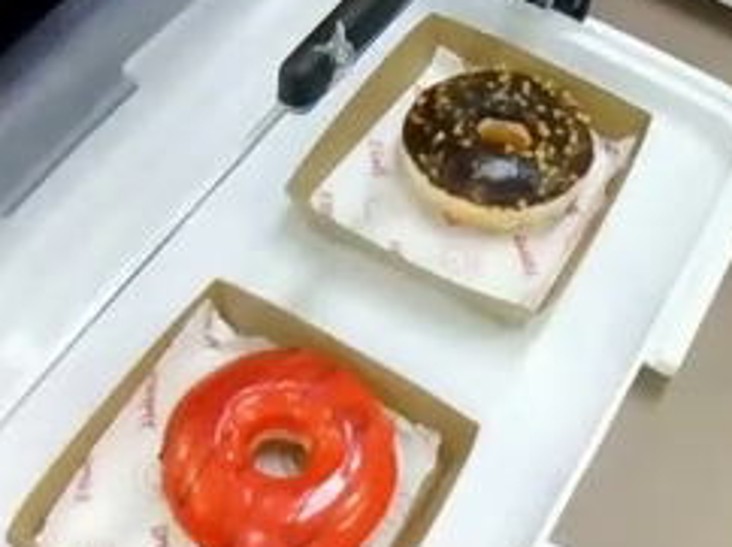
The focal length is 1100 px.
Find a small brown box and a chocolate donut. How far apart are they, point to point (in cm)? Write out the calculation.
Small brown box: at (618, 119), depth ≈ 55.3 cm
Chocolate donut: at (497, 143), depth ≈ 51.7 cm
Offset across the image ≈ 6.6 cm
Depth offset = 55.3 − 51.7 = 3.6 cm
Distance = √(offset across the image² + depth offset²) = √(6.6² + 3.6²) = 7.5 cm
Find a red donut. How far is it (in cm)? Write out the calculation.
Position in the image: (273, 527)
Edge pixels: (164, 462), (394, 462)
Size in pixels = 394 − 164 = 230 px
Real size ≈ 8.7 cm
Depth = focal length × real size / size in pixels = 1100 × 8.7 / 230 = 41.6 cm
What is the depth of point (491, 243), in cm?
51.3
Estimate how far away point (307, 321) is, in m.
0.449
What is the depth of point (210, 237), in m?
0.508
